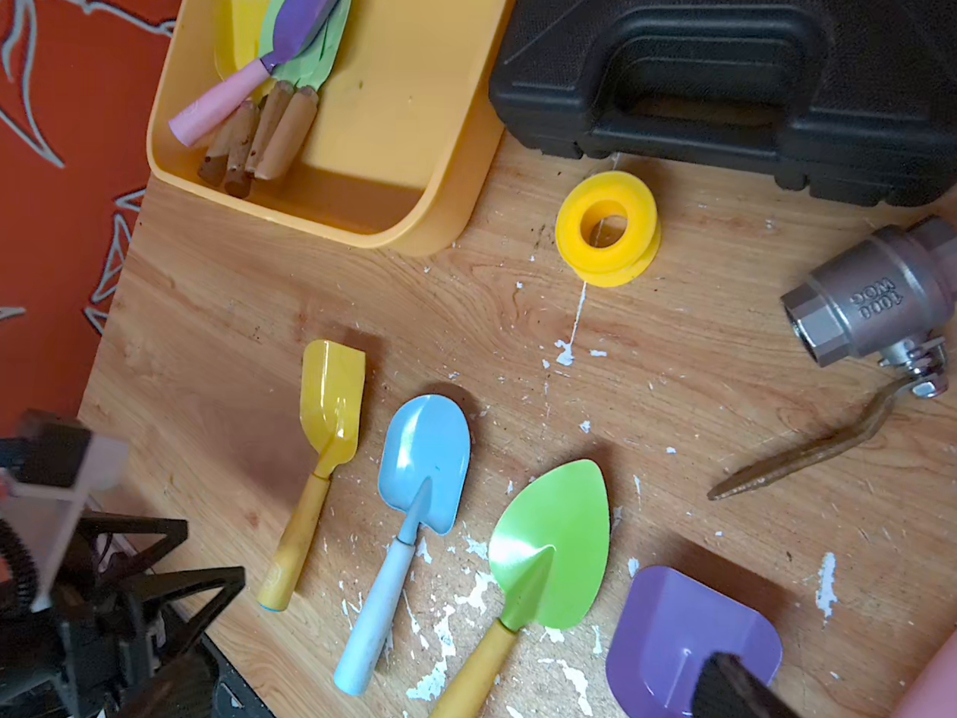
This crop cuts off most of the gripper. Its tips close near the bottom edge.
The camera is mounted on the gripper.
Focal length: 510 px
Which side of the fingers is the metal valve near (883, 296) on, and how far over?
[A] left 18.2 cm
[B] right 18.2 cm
B
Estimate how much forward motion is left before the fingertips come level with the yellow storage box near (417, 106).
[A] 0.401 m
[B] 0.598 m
A
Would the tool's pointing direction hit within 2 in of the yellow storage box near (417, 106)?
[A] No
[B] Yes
A
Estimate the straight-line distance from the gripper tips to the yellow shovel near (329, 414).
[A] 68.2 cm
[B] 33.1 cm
B
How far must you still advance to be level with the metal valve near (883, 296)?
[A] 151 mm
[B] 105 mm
A
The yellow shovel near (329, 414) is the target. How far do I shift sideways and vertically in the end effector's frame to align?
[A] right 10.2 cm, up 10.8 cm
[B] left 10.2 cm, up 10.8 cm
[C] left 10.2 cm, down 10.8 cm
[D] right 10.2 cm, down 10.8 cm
C
